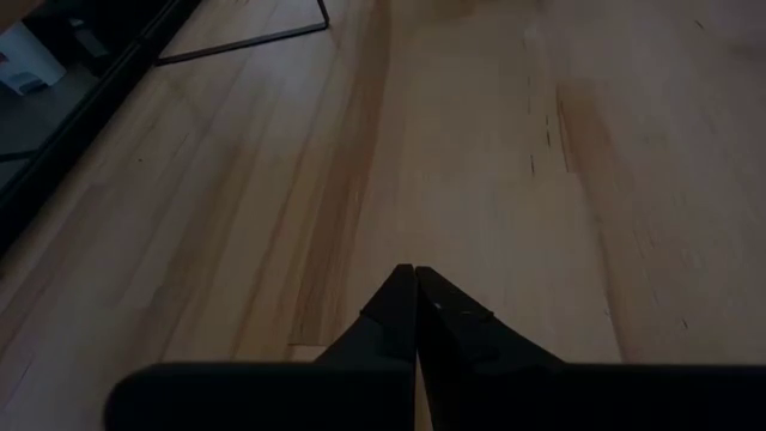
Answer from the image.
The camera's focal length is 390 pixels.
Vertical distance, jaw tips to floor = 6.2 cm
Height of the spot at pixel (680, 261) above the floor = 0.0 cm
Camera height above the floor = 16.1 cm
